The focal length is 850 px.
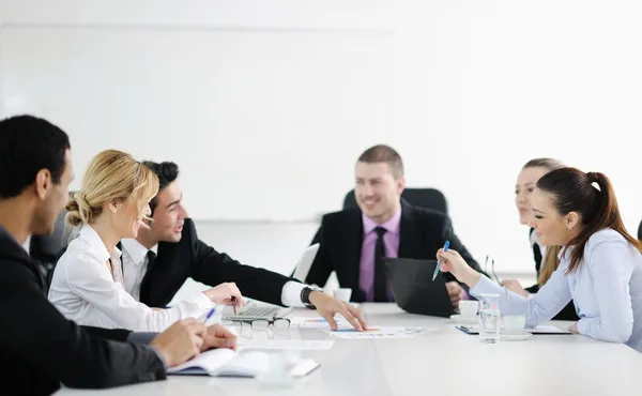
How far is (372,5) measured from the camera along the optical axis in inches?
207

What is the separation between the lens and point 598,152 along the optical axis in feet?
17.1

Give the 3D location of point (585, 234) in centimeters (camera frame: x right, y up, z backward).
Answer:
(85, -12, -272)

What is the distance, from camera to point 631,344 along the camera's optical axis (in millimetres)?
2717

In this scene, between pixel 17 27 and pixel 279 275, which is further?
pixel 17 27

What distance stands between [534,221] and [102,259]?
4.72ft

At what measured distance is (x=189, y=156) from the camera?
5270 millimetres

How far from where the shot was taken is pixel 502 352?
7.57 ft

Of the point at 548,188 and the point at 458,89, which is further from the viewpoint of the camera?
the point at 458,89

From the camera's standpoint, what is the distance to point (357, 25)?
17.3 feet

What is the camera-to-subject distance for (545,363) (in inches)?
83.9

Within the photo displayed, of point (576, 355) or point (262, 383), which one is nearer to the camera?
point (262, 383)

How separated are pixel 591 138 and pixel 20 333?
14.0 ft

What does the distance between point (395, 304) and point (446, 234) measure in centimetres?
55

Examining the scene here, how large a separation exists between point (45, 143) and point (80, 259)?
663 mm

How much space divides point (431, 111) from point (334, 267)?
1.57 m

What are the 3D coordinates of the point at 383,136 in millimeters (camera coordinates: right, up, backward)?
(389, 383, -5262)

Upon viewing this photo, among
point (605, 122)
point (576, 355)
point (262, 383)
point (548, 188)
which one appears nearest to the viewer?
point (262, 383)

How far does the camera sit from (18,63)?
5250 mm

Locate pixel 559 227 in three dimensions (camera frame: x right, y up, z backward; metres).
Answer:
(0.79, -0.10, -2.79)

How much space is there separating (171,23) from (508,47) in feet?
6.89

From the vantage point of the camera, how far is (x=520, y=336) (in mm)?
2537

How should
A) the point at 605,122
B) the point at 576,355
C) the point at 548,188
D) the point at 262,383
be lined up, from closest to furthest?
1. the point at 262,383
2. the point at 576,355
3. the point at 548,188
4. the point at 605,122
